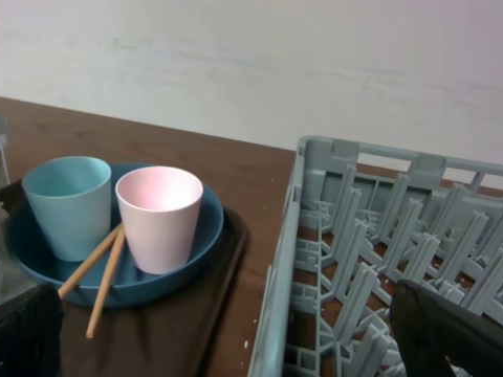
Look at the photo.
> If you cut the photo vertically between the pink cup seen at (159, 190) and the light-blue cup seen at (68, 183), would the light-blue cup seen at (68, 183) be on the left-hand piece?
Yes.
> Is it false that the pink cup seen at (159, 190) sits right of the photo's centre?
Yes.
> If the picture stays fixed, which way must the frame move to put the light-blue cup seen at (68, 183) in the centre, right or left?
Left.
